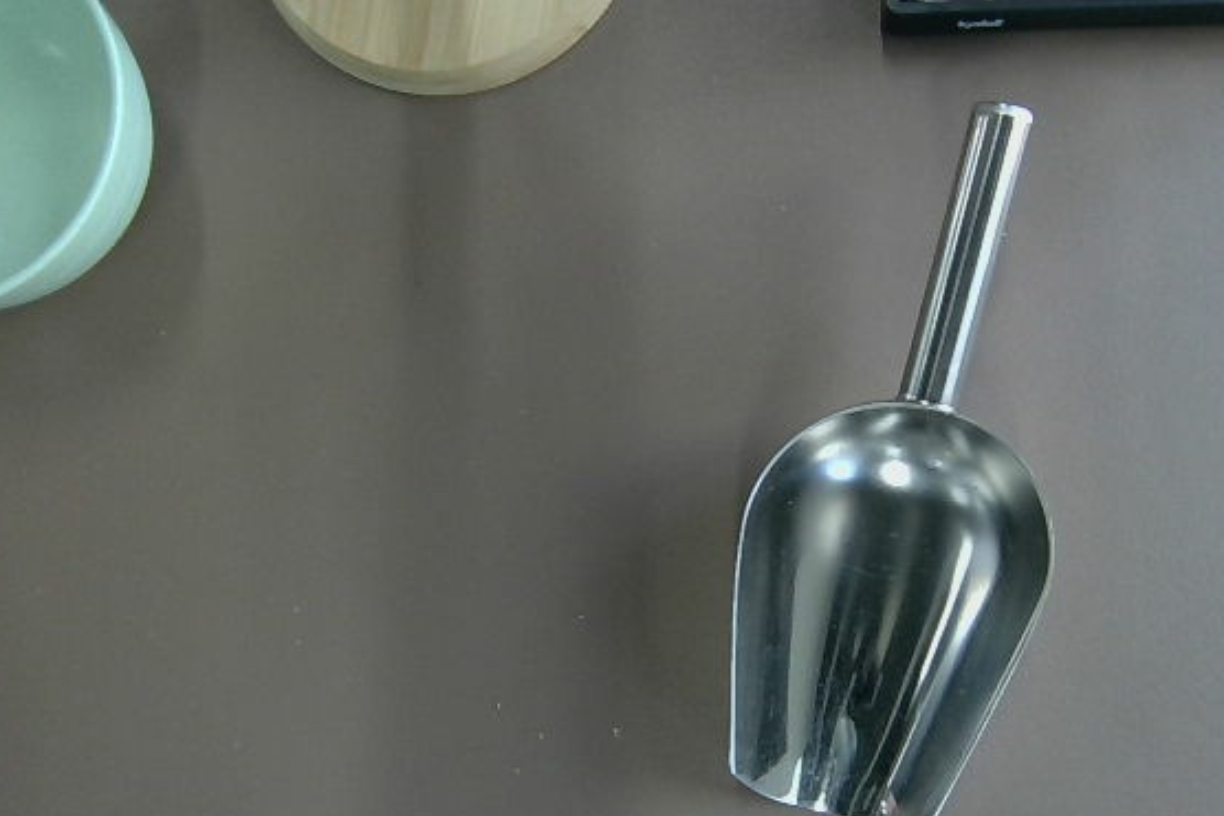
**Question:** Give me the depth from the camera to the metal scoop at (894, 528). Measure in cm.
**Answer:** 34.0 cm

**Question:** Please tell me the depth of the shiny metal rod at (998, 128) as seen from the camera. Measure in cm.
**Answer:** 30.5 cm

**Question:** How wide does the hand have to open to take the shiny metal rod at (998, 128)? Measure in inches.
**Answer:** 0.7 in

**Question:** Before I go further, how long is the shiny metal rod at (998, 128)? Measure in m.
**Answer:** 0.092 m

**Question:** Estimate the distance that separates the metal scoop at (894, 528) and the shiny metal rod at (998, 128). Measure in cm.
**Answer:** 13.0 cm

